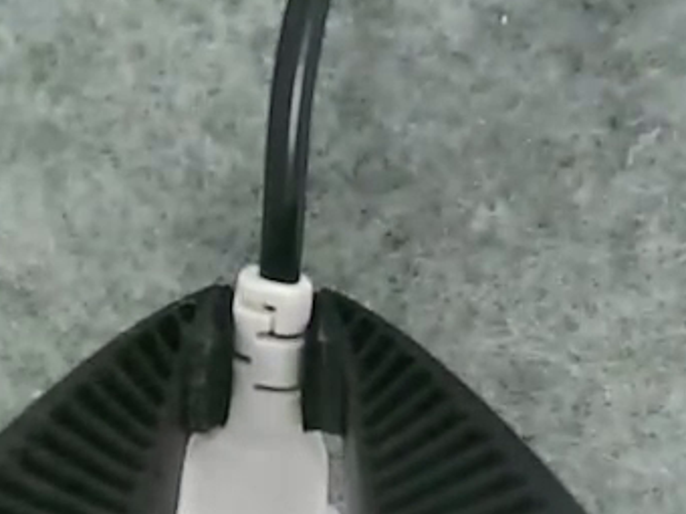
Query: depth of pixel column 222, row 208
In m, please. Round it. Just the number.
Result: 0.13
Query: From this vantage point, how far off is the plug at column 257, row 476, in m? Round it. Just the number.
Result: 0.13
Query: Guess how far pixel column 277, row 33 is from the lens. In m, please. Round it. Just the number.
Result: 0.12
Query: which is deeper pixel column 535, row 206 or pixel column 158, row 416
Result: pixel column 535, row 206
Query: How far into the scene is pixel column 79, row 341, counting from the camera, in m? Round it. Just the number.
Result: 0.13
